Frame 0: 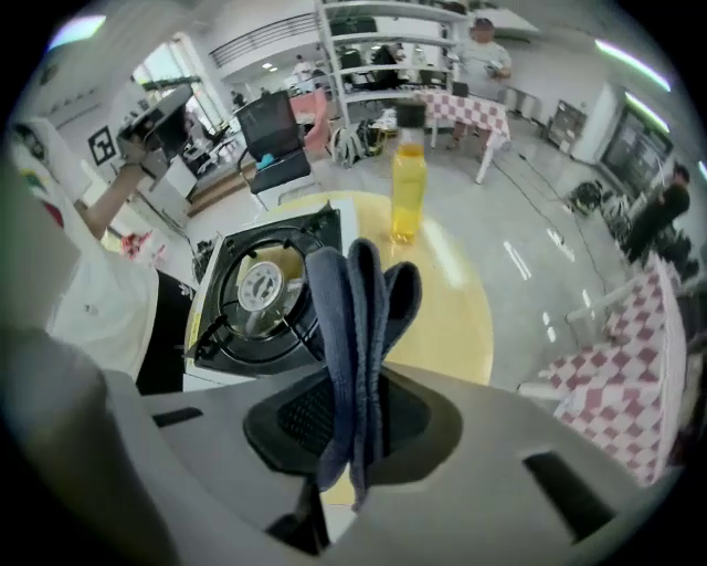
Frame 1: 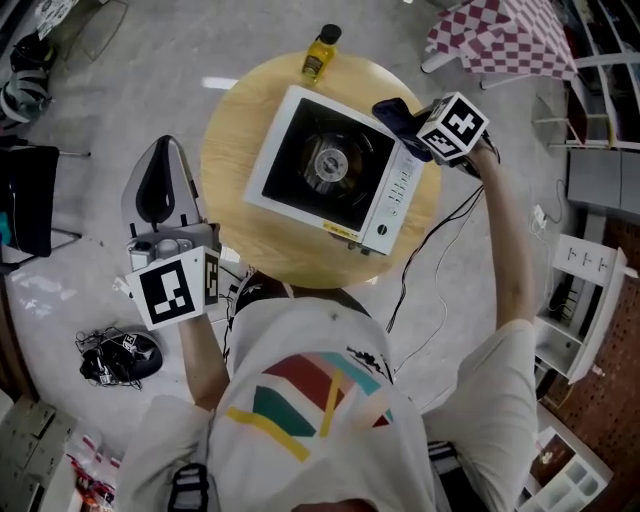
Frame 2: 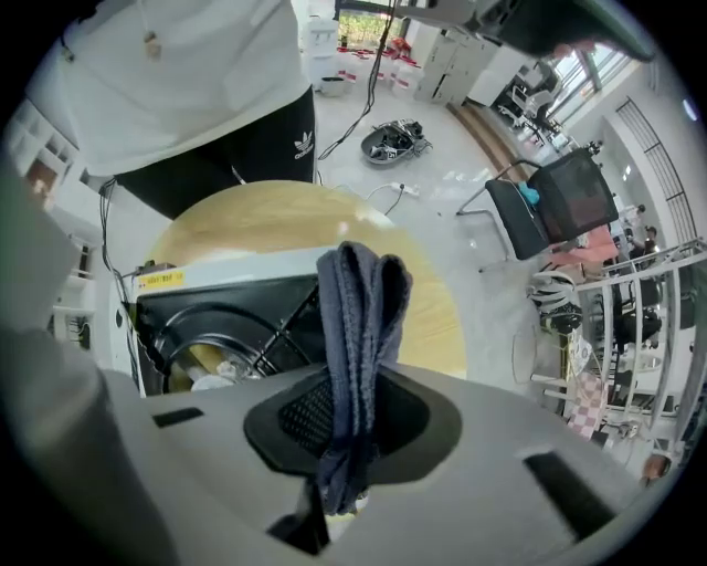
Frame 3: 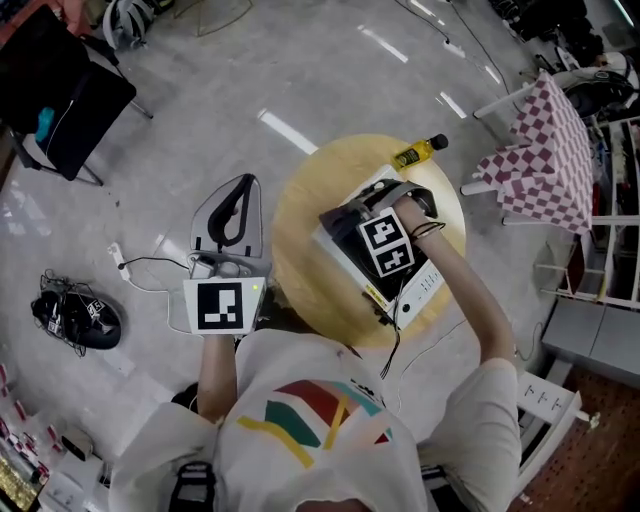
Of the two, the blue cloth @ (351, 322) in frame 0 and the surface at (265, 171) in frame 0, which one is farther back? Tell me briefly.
Probably the surface at (265, 171) in frame 0.
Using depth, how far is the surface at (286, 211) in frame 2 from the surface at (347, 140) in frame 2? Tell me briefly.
Just about 140.6 centimetres.
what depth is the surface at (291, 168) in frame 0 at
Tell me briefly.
Close to 108.0 centimetres.
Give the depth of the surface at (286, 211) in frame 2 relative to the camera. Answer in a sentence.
It's roughly 21.7 centimetres from the lens.
